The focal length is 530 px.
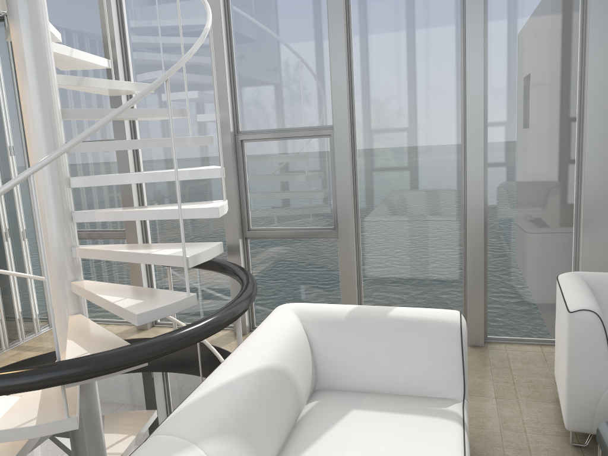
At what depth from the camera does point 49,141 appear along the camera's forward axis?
2940 millimetres

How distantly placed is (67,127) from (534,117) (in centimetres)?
371

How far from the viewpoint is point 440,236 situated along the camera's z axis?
3.84m

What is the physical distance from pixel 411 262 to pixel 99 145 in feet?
7.54

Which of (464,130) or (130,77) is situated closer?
(464,130)

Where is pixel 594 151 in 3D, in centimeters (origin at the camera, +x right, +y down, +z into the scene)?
(185, -49, 336)

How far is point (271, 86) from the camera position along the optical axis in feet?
13.0

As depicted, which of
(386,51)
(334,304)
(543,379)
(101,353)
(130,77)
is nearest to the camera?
(101,353)

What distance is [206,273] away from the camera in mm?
4413

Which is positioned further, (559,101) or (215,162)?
(215,162)

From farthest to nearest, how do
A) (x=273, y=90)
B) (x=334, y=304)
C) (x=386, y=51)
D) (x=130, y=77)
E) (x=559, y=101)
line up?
1. (x=130, y=77)
2. (x=273, y=90)
3. (x=386, y=51)
4. (x=559, y=101)
5. (x=334, y=304)

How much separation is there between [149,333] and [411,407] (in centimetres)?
280

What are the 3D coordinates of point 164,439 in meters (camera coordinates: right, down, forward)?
(-0.41, 0.61, 1.53)

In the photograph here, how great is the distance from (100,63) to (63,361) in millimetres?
2372

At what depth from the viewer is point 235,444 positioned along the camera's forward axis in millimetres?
1659

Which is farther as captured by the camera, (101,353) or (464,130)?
(464,130)

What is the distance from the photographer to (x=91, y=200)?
4.59m

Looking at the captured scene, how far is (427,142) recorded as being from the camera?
3744mm

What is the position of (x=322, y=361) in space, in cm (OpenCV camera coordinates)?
(9, 63, 251)

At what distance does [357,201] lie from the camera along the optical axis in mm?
3952

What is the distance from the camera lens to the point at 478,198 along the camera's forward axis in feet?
11.8

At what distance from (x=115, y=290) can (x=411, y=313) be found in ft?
5.14

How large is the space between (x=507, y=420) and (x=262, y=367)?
1554 mm
